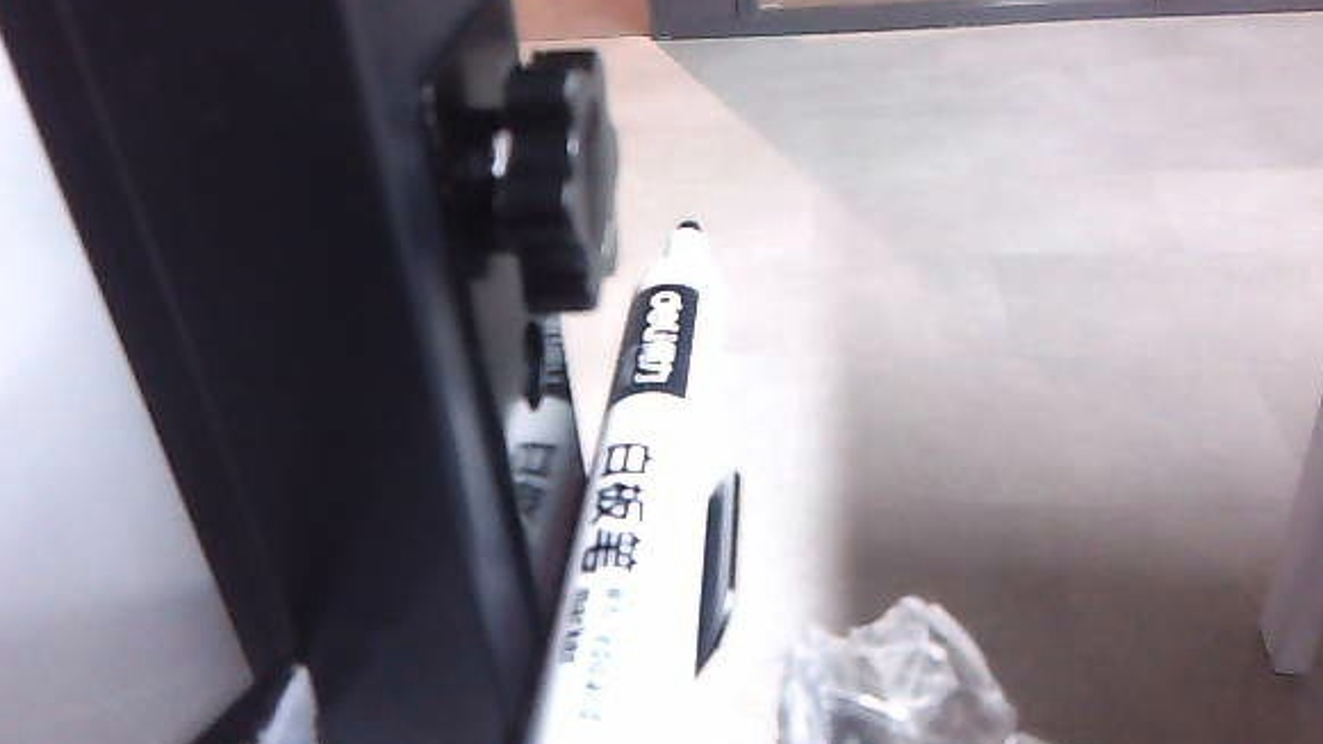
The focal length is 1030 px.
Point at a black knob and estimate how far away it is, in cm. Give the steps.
Pixel: (554, 164)
Endpoints: (554, 53), (554, 310)
Size in pixels = 310 - 53 = 257 px
Physical size ~ 2.2 cm
Distance from the camera = focal length * physical size / size in pixels = 1030 * 2.2 / 257 = 8.8 cm
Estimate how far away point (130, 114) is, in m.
0.075
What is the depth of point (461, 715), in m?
0.102
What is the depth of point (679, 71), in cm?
245.2
